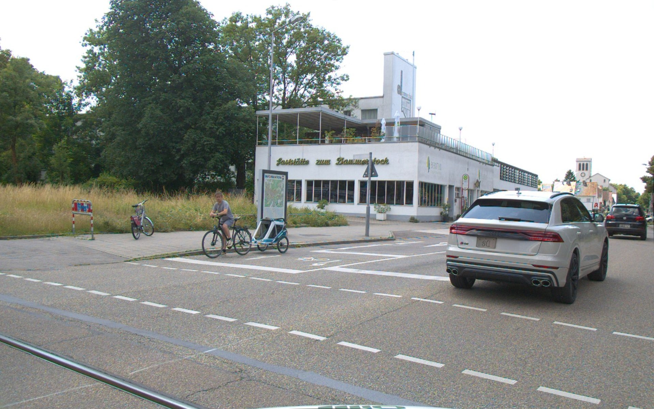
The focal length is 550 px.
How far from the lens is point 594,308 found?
27.2 feet

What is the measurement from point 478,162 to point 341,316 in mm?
43408

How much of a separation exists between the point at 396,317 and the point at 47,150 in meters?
60.9

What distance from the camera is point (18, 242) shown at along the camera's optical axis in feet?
52.0

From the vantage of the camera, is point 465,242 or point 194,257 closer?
point 465,242

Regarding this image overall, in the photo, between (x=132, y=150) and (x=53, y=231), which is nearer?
(x=53, y=231)

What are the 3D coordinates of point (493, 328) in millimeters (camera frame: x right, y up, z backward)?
(1997, -1496, -6816)

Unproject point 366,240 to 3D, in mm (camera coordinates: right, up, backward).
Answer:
(1361, -1483, -21741)

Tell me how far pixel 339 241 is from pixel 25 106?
159ft

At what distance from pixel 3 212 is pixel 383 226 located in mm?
18530

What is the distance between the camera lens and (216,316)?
23.3 ft

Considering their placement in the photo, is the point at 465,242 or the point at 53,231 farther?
the point at 53,231

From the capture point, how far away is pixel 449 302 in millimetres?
8251

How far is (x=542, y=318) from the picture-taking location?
7432mm

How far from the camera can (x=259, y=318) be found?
7014 millimetres

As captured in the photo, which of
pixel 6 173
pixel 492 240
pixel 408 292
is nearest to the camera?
pixel 492 240

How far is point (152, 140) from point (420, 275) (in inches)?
1352

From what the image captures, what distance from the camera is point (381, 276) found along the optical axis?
1098cm

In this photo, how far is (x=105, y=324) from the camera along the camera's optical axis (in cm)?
651

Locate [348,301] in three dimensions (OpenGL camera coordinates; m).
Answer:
(0.25, -1.43, -8.24)

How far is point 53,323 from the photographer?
6.66 meters

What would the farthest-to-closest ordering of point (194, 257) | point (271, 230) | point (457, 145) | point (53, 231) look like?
1. point (457, 145)
2. point (53, 231)
3. point (271, 230)
4. point (194, 257)

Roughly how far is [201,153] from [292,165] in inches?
269
